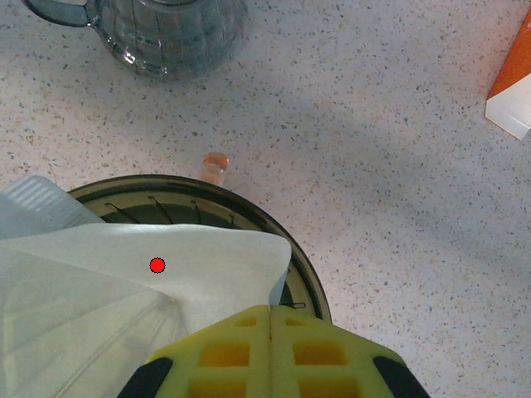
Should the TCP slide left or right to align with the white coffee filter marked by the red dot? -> left
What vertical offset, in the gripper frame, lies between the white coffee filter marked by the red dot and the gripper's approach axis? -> up 1.2 centimetres
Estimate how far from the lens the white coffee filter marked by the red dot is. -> 9.8 centimetres
